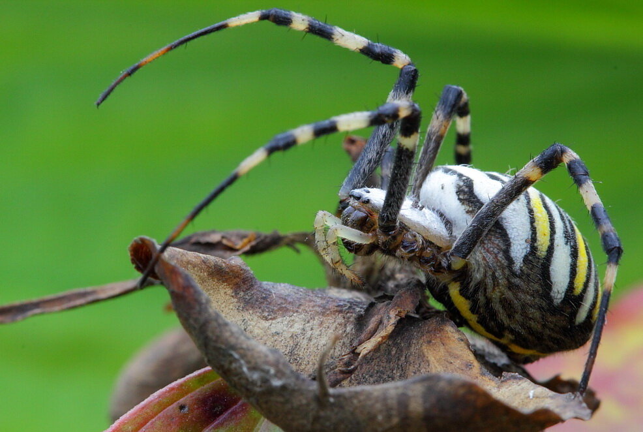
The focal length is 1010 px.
- Please estimate how far the wasp spider @ (x=452, y=213) lies from point (x=100, y=270). (in inches) Leave out the unit.
= 1.5
- Of point (x=100, y=270) and the wasp spider @ (x=452, y=213), which one is farther from the camera?
= point (x=100, y=270)
- Determine whether point (x=93, y=370) is located at a distance greater than 2 inches from the camera.
= yes
- Report the depth value at point (x=385, y=279). (in inches) Leave out the unit.
= 2.6
- What is the distance between the camera and point (x=420, y=190)? (in inches) Leave out the unit.
= 2.7
